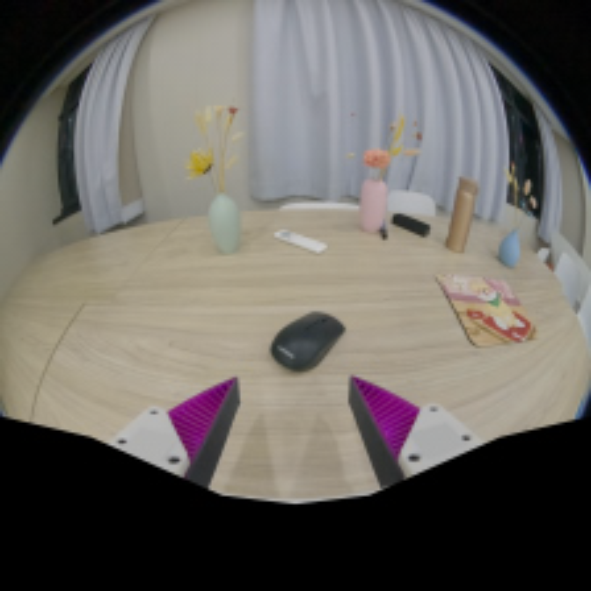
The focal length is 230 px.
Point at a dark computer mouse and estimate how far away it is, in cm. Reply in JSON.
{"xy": [302, 344], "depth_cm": 26.4}
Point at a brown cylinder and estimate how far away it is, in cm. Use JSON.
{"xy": [465, 191], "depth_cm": 42.3}
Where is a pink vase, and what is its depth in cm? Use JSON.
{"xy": [373, 193], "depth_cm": 52.1}
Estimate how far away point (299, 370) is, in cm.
25.8
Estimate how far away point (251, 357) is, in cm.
28.3
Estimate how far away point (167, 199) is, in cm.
105.3
